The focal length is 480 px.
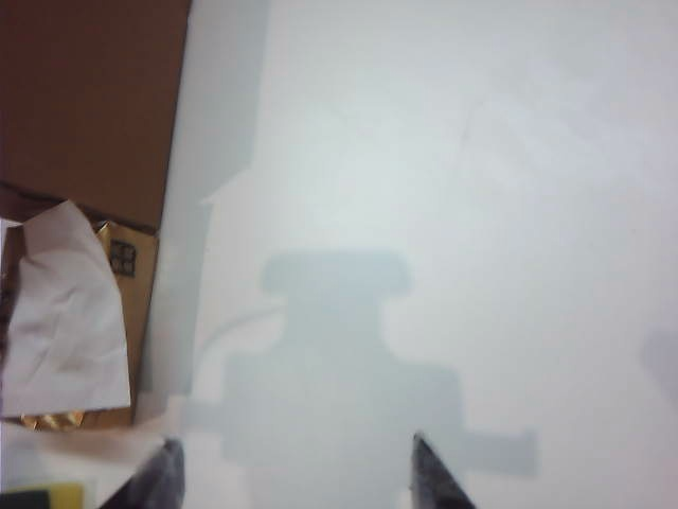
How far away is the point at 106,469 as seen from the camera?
1.097 ft

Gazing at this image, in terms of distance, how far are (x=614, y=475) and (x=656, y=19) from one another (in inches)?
8.57

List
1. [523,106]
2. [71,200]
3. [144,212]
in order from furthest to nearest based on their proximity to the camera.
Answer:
[144,212], [71,200], [523,106]

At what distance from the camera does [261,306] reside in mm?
305

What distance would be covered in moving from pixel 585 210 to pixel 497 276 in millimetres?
52

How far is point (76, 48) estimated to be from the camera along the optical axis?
294mm

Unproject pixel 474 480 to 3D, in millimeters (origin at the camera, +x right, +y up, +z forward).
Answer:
(62, -109, 232)

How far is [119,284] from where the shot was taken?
1.028 ft

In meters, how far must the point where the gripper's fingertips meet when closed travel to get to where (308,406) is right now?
0.189

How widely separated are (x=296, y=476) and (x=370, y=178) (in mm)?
177

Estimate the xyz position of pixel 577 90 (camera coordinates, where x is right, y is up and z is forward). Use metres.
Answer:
(0.119, 0.083, 0.248)

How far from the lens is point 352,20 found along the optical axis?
32.1 cm

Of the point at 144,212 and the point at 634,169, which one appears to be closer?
the point at 634,169

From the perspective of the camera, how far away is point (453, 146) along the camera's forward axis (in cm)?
27.1

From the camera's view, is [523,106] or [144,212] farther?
[144,212]

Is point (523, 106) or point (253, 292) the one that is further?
point (253, 292)

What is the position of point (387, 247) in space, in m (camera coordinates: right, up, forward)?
(0.024, 0.003, 0.276)

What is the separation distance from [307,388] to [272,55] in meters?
0.231

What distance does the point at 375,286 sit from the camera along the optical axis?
275mm

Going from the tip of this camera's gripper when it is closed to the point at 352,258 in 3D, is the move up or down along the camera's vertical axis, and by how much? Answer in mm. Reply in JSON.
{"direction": "up", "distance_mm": 34}

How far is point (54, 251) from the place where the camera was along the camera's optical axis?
0.302 meters

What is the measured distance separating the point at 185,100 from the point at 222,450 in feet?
0.839

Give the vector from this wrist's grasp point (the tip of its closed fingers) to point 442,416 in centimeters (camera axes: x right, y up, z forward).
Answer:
(5.8, -4.5, 14.9)

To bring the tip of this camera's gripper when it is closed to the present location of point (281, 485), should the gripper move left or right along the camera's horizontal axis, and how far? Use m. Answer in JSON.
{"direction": "left", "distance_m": 0.027}

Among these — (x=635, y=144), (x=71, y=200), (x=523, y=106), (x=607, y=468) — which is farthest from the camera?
(x=71, y=200)

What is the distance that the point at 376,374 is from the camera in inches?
10.38

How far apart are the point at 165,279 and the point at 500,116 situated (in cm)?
24.6
